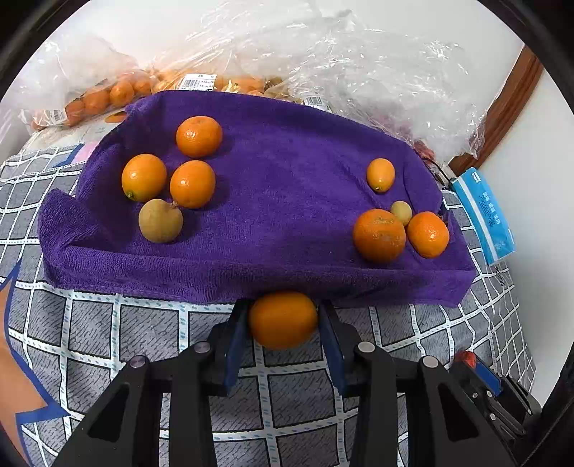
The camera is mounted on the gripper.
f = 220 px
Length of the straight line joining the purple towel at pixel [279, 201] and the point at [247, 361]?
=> From the purple towel at pixel [279, 201] to the point at [247, 361] it is 12 centimeters.
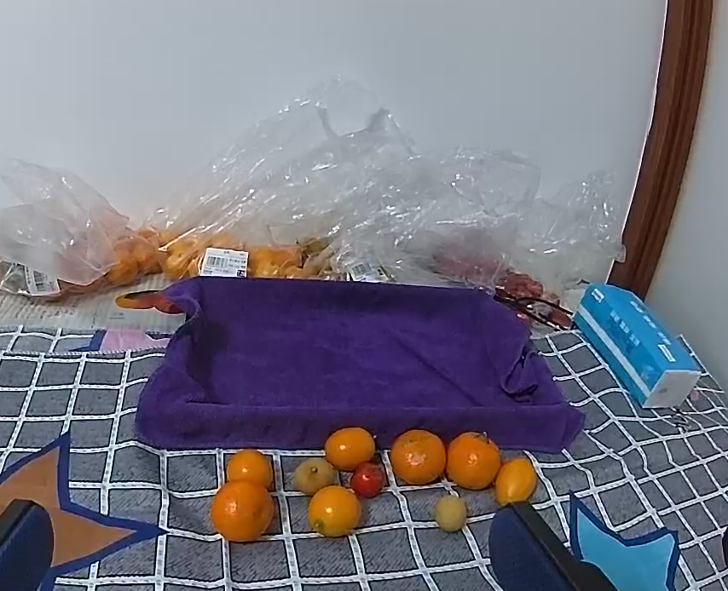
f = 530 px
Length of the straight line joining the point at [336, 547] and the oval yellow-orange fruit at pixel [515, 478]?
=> From the point at [336, 547] to the oval yellow-orange fruit at pixel [515, 478] it is 15 centimeters.
